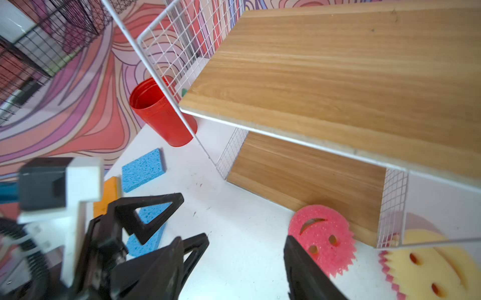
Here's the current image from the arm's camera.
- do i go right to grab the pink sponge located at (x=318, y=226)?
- Yes.
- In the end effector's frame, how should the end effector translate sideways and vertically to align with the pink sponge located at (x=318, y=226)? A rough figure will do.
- 15 centimetres right, 15 centimetres down.
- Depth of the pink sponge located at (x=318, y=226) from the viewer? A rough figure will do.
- Approx. 28 centimetres.
